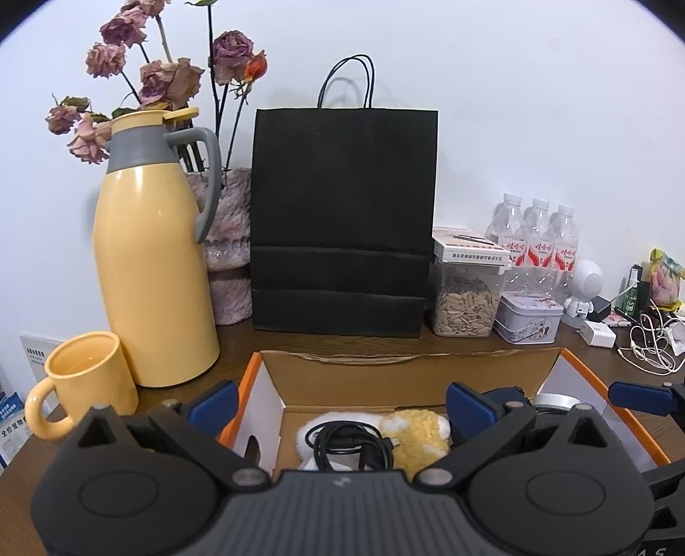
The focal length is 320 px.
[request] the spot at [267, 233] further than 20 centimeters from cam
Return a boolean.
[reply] True
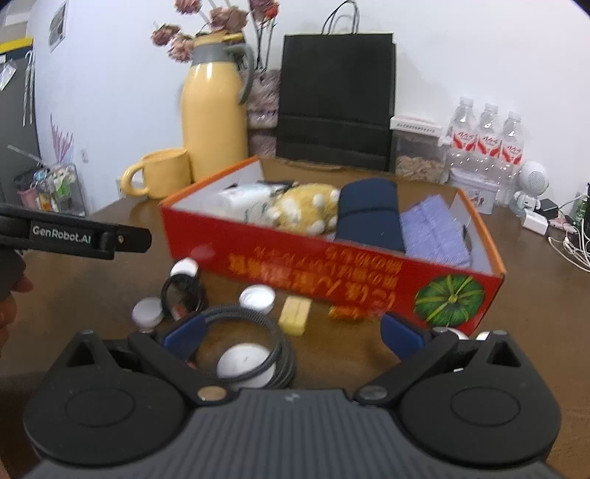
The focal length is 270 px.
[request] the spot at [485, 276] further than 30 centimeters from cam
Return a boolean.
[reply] False
